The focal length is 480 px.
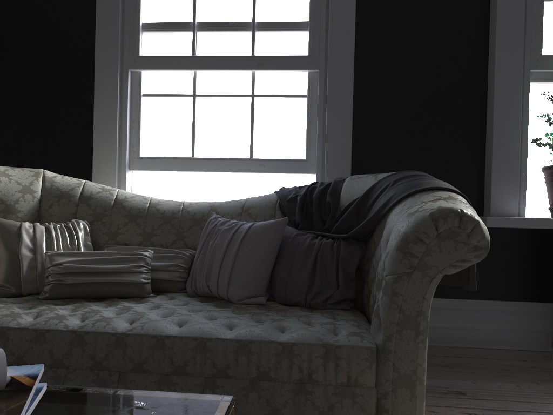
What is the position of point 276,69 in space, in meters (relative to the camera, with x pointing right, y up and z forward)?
(0.00, 1.03, 3.35)

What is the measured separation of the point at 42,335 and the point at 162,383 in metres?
0.52

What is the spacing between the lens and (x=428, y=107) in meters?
3.37

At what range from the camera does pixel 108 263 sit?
243 centimetres

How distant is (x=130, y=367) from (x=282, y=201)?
4.21 feet

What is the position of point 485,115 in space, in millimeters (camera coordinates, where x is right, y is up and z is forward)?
(1458, 705, 3337)

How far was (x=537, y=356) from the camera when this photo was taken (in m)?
3.15

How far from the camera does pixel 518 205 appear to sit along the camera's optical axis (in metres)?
3.24

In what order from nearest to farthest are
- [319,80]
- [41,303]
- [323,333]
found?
[323,333]
[41,303]
[319,80]

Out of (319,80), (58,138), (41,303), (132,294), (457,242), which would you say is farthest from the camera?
(58,138)

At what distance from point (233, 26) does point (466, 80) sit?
1687 mm

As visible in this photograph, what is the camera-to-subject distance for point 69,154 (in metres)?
3.60

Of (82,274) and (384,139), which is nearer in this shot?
(82,274)

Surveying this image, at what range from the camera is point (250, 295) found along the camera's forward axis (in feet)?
7.70

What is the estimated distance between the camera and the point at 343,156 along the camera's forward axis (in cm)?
329

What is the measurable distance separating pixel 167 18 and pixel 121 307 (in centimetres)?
223

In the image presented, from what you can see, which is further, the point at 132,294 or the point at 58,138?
the point at 58,138

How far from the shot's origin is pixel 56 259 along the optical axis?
2.39 meters

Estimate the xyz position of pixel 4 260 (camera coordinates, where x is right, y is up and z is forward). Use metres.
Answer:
(-1.37, -0.22, 2.42)

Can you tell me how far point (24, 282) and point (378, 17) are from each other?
9.27ft

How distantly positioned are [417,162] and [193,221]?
1633 mm

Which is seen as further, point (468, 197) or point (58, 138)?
point (58, 138)

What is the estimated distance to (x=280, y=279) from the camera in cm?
239
